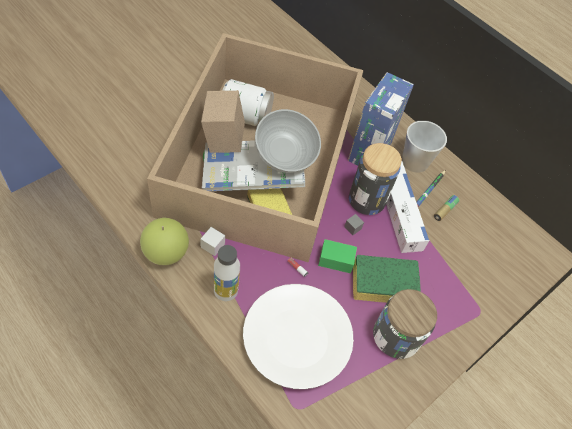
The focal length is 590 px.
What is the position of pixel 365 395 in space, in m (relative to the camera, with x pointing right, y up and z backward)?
(0.129, -0.292, -0.953)

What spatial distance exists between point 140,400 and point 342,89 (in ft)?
3.775

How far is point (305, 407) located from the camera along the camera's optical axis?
932 millimetres

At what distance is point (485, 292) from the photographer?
108.3 centimetres

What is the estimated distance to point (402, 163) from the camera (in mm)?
1181

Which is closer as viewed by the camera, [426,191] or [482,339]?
[482,339]

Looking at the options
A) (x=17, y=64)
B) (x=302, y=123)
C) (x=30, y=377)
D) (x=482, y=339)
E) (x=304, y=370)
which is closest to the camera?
(x=304, y=370)

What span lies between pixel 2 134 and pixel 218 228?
1.240 m

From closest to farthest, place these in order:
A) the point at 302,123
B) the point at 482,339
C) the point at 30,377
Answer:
1. the point at 482,339
2. the point at 302,123
3. the point at 30,377

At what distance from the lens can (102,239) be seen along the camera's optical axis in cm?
210.0

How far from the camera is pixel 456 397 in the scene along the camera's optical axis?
6.263 feet

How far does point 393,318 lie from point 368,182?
0.873ft

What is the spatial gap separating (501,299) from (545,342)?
1.135 meters

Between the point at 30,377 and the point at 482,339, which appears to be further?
the point at 30,377

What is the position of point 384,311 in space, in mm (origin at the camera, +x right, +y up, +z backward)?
(157, -155, -945)

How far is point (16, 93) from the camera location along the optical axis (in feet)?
4.048

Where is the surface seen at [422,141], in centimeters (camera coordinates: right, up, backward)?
(28.5, 15.2, -122.8)

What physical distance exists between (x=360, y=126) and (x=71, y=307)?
126.9cm

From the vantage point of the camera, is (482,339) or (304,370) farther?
(482,339)

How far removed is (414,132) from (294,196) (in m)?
0.285

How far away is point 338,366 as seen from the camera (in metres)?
0.955

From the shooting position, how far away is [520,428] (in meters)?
1.874

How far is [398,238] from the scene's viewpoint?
111.7cm
